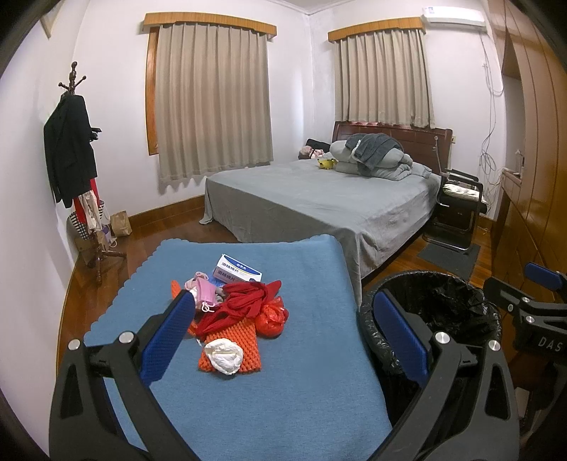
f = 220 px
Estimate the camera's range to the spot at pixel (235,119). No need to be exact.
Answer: Approximately 2.45 m.
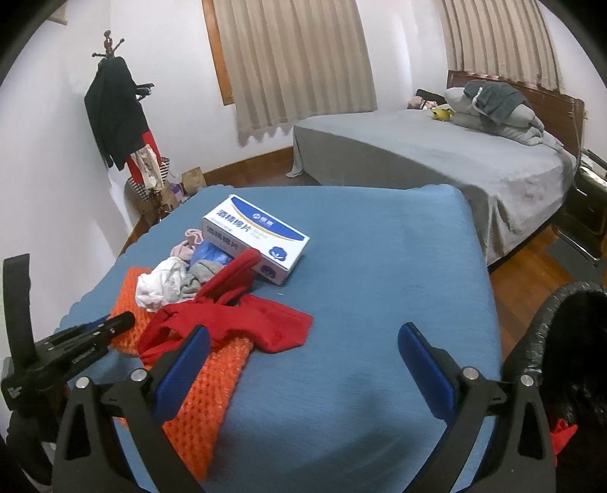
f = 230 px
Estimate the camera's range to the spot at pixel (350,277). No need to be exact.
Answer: Approximately 0.23 m.
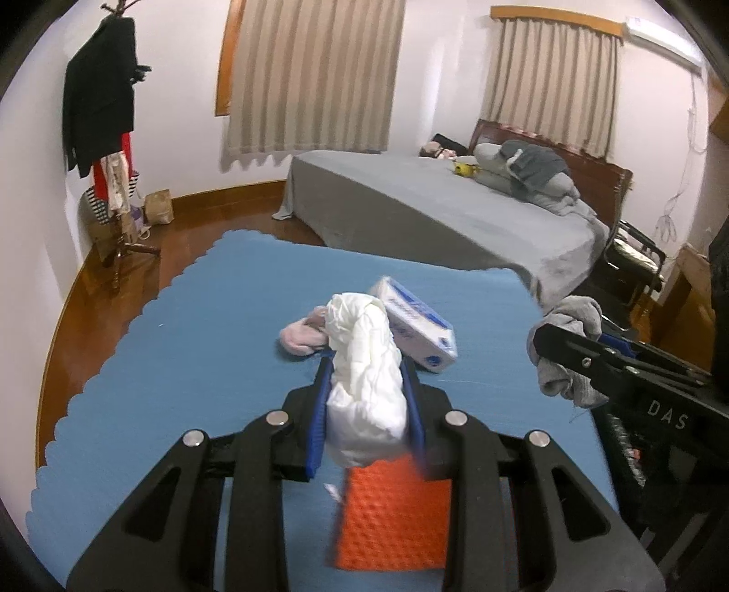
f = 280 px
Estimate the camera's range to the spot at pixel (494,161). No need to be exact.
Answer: Approximately 1.60 m.
